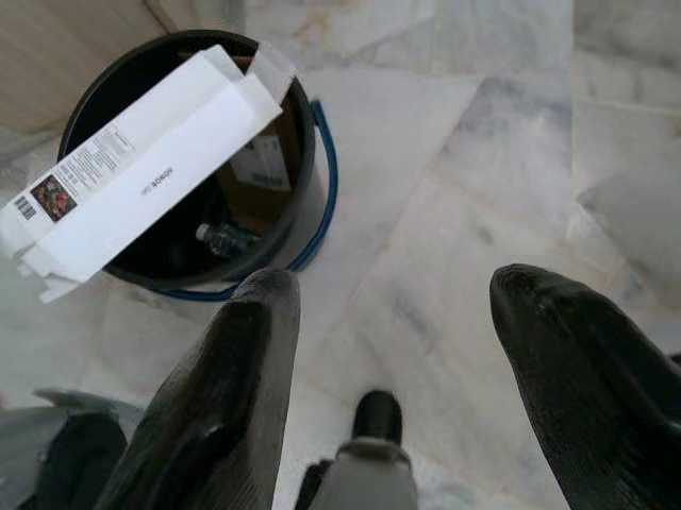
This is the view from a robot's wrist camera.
depth of pixel <66, 202>: 438 mm
pixel <464, 301> distance from pixel <379, 66>: 416 mm
depth of pixel <388, 282>: 672 mm
